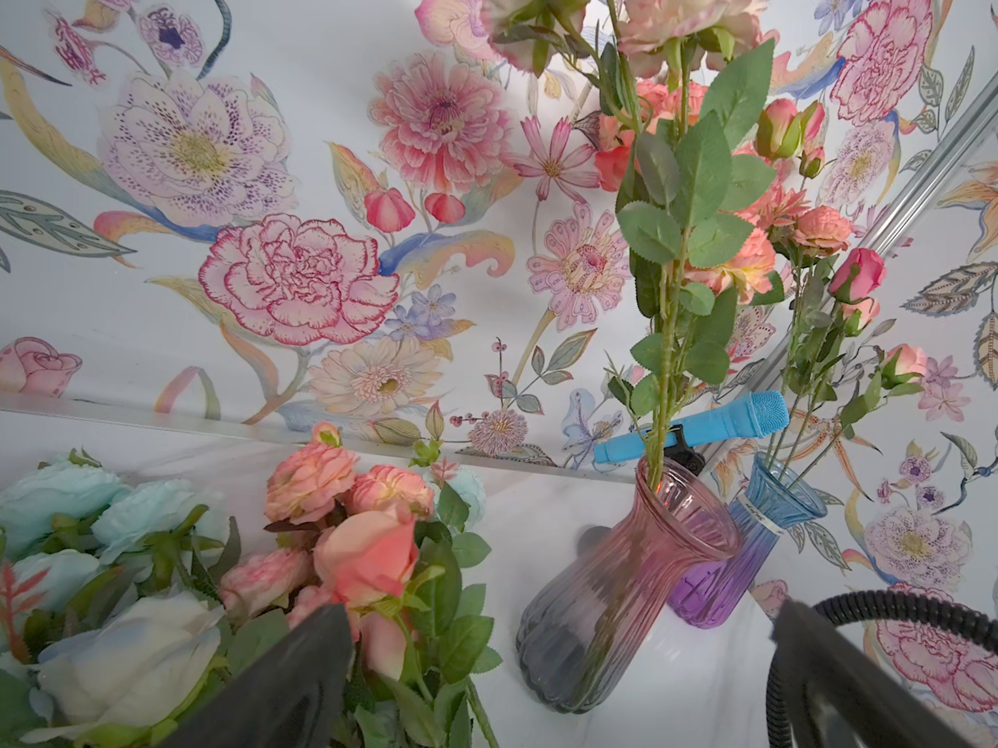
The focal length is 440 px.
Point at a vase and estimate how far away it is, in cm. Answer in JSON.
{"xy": [589, 617], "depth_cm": 36.7}
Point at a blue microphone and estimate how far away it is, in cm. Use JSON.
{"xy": [754, 417], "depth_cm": 47.2}
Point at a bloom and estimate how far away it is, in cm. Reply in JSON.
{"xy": [193, 139], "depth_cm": 33.0}
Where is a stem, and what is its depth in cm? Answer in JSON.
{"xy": [489, 732], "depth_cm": 28.5}
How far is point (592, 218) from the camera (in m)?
0.510
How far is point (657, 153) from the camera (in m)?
0.237
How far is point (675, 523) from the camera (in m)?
0.317
